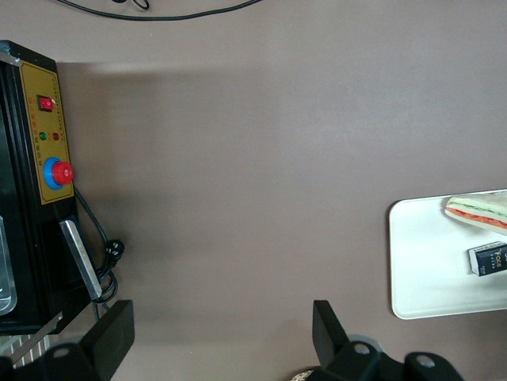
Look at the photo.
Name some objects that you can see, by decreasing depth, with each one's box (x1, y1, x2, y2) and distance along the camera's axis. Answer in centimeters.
1. white rectangular tray: [389, 196, 507, 319]; 61.3 cm
2. small black box: [468, 241, 507, 276]; 58.7 cm
3. sandwich: [444, 191, 507, 235]; 52.1 cm

